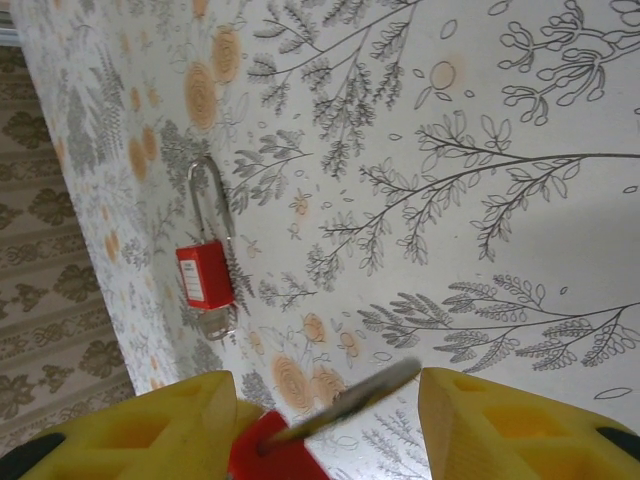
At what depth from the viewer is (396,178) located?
0.153 metres

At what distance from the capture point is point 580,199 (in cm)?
10.9

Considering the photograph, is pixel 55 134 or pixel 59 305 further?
pixel 59 305

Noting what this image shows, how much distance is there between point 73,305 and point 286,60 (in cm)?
67.5

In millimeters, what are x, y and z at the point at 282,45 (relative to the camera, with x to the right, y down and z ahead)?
(-19, -91, 182)

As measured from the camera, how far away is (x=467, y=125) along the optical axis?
5.02 inches

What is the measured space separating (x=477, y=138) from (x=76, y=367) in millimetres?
757

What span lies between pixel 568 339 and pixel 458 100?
8.4 centimetres

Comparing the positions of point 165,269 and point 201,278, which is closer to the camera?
point 201,278

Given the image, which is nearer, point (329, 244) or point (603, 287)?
point (603, 287)

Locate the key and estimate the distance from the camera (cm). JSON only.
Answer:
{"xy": [284, 452], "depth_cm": 11.2}

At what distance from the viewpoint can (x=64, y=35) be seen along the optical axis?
43.7 centimetres

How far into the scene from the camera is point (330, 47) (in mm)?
161

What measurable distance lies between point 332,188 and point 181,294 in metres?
0.238

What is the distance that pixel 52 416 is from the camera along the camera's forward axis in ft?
2.065

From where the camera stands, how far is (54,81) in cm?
52.1

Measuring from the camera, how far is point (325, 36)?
0.162 meters

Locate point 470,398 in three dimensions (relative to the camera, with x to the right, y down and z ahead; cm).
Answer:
(2.8, 3.0, 7.4)
